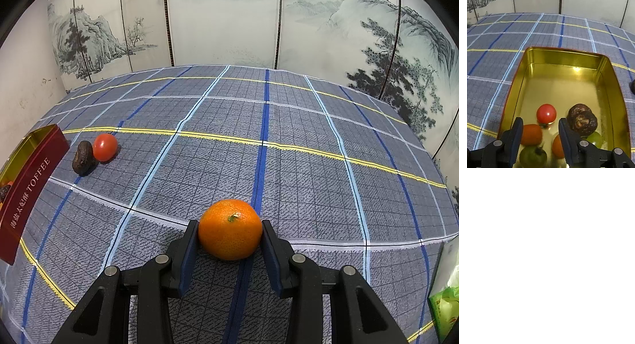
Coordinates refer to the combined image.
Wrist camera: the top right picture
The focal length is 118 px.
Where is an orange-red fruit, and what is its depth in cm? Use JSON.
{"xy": [530, 134], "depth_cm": 14.7}
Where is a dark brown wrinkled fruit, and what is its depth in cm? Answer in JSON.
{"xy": [582, 120], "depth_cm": 14.4}
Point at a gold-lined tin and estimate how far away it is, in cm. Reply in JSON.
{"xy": [578, 59], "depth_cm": 24.0}
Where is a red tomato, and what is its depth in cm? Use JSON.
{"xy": [546, 114], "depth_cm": 17.0}
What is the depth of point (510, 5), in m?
0.909
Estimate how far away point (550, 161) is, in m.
0.152
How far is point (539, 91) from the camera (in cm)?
22.5
